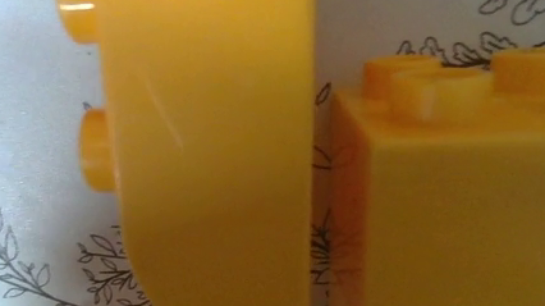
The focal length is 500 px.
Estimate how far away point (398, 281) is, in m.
0.048
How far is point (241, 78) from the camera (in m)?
0.043
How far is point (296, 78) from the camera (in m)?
0.043
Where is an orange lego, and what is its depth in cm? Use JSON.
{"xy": [196, 8], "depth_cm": 4.1}
